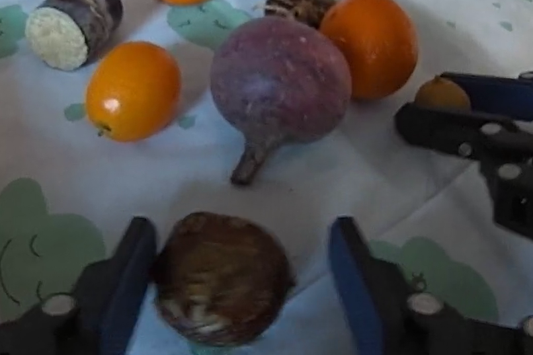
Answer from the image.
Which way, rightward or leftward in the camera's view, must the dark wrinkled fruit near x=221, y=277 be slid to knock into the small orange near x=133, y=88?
Leftward

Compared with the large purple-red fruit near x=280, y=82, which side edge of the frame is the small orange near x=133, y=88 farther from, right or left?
Right

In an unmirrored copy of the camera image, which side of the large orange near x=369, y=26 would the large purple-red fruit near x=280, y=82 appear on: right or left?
Left

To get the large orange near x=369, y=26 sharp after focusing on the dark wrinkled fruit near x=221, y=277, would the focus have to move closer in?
No

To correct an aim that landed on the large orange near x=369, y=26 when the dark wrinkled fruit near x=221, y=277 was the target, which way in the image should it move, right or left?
Left

